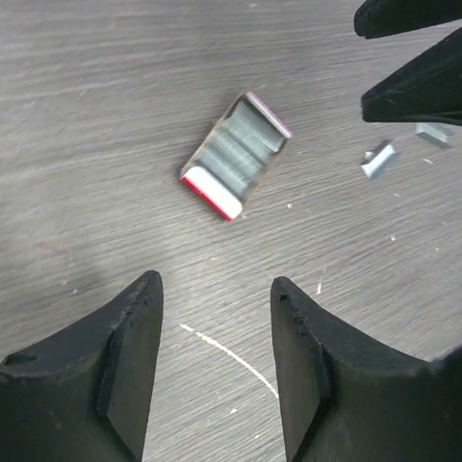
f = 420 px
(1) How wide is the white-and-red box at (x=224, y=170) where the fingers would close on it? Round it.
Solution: approximately 4 cm
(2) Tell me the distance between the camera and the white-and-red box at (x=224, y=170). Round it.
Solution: approximately 24 cm
